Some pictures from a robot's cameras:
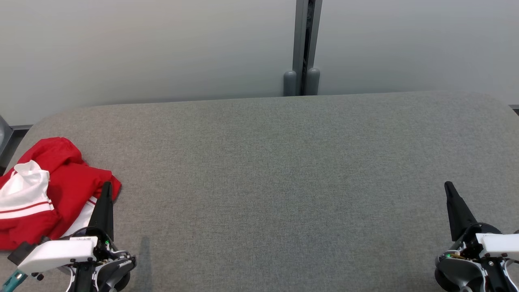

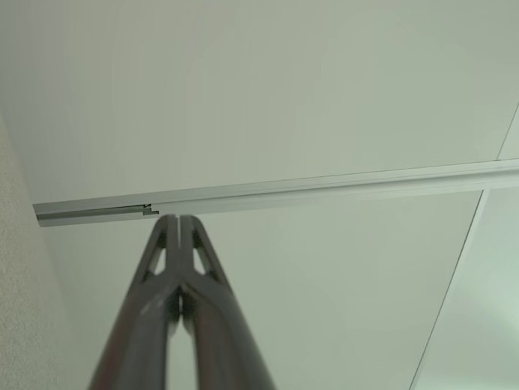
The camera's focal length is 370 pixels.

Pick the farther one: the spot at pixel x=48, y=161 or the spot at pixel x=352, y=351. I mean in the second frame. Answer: spot at pixel x=352, y=351
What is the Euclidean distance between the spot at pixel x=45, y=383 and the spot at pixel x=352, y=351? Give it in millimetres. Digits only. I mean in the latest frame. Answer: 971
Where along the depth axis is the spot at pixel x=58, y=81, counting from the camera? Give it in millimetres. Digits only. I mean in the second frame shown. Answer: 585
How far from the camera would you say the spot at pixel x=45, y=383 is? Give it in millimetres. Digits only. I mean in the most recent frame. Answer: 356
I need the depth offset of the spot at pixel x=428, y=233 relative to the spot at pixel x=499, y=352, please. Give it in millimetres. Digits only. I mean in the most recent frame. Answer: -313
